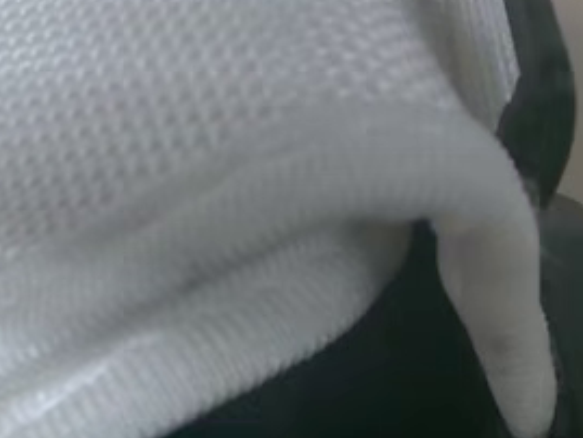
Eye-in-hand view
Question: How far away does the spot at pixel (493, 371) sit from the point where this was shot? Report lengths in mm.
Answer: About 61 mm.

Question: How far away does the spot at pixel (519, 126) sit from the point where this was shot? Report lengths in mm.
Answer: About 64 mm.

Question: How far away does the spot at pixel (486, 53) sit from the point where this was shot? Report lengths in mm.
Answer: About 71 mm.

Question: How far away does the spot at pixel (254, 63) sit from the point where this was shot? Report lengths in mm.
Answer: About 61 mm.

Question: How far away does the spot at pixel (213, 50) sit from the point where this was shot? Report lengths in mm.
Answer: About 62 mm.

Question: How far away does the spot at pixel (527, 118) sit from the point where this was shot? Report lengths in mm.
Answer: About 64 mm.

